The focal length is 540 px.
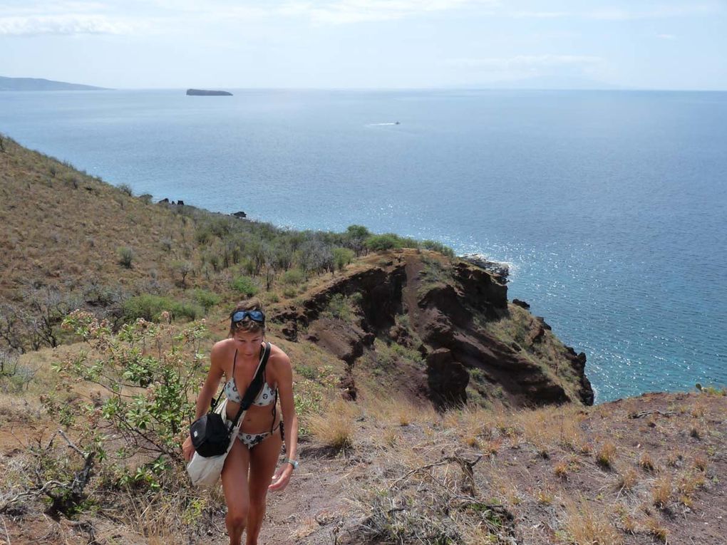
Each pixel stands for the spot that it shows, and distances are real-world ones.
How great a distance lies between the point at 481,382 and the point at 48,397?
18756 mm

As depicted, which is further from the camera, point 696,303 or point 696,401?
point 696,303

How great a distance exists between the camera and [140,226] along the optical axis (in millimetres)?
27719

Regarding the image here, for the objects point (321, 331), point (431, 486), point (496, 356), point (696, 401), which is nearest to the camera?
point (431, 486)

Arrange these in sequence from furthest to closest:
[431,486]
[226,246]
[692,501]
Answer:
[226,246]
[692,501]
[431,486]

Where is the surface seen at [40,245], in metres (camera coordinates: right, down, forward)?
(-13.12, -1.10, 21.86)

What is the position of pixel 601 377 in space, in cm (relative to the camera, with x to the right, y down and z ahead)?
(1251, 554, 2825)

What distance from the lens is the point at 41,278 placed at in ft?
64.2

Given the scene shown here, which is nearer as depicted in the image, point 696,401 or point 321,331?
point 696,401

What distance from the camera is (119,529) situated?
4.02 m

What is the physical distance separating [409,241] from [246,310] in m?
28.7

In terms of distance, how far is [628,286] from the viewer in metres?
37.9

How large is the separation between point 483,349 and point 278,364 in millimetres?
20687

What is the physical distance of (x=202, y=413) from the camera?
3742 mm

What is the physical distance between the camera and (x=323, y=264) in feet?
76.2

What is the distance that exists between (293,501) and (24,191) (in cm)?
2703

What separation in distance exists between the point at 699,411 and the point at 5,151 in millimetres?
35043

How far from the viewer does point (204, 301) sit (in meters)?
19.1

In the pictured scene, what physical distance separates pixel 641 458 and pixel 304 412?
434cm

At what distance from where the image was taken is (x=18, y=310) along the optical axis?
16.6m

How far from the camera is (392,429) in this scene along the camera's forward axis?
6.88 m

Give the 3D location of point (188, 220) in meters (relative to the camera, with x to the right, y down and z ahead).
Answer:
(-10.51, -3.13, 32.34)

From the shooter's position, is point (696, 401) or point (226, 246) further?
point (226, 246)
